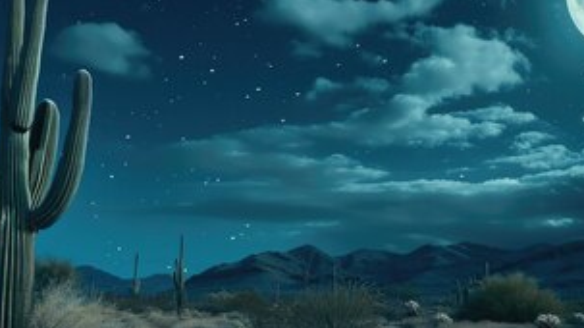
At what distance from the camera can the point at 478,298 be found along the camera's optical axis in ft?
90.0

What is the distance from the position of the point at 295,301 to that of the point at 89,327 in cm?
1199

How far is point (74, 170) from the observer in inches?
256

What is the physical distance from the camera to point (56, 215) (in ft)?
20.4

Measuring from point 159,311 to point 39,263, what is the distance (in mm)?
6818

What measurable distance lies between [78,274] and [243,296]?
826 centimetres

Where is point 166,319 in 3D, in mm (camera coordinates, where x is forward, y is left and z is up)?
(26941, 4723, -5852)

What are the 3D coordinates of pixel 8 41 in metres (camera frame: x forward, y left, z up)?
(6.87, 2.67, 1.15)

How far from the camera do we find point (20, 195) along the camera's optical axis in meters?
6.21

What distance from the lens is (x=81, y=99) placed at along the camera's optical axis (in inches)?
275

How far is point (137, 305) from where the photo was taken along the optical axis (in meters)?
34.7

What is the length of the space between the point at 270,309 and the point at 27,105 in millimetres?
14472

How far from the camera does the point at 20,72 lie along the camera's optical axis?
663 centimetres

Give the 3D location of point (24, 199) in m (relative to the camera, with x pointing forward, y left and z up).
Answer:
(6.22, 2.32, -0.31)

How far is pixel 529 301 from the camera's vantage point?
2664 cm

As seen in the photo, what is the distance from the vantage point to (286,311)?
19.0 meters

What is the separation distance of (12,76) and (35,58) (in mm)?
265

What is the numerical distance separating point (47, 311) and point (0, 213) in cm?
157
